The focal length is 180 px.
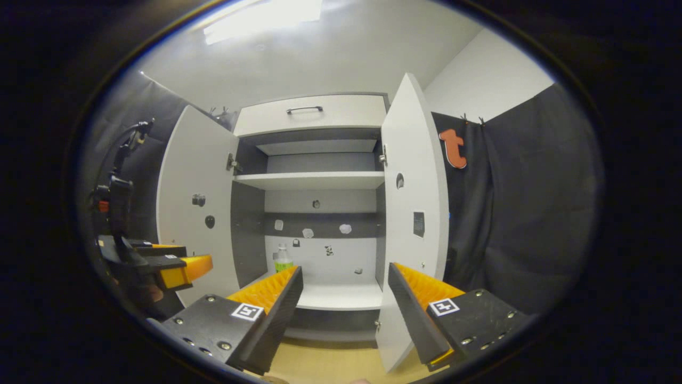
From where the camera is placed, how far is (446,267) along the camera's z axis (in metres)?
0.767

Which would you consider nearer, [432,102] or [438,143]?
[438,143]

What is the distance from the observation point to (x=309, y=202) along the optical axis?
725 mm

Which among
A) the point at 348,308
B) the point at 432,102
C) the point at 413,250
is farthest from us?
the point at 432,102

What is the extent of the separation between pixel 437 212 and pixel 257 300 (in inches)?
8.30

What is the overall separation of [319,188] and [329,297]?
48.5cm

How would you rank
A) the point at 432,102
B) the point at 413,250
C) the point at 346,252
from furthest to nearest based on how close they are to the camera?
the point at 432,102
the point at 346,252
the point at 413,250

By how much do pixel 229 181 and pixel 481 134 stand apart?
4.778 feet

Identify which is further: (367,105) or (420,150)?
(367,105)

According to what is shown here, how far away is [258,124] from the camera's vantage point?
1.529 ft

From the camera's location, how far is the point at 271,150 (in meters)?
0.653

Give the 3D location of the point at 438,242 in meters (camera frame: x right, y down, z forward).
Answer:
(0.120, 0.065, 0.180)

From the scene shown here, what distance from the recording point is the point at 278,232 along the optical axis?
0.715 meters

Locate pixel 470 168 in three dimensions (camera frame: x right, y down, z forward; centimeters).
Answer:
(78.6, -19.3, 82.0)

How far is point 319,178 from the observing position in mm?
481

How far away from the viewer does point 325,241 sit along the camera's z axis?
0.710 metres

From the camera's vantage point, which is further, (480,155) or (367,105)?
(480,155)

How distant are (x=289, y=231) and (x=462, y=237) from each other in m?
0.933

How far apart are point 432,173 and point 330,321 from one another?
79.4 cm

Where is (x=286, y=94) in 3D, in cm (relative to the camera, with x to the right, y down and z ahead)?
(-68.9, -145.6, 171.9)

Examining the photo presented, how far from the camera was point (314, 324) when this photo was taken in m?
0.567

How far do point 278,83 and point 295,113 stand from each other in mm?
1675

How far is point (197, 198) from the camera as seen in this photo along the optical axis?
0.302 metres
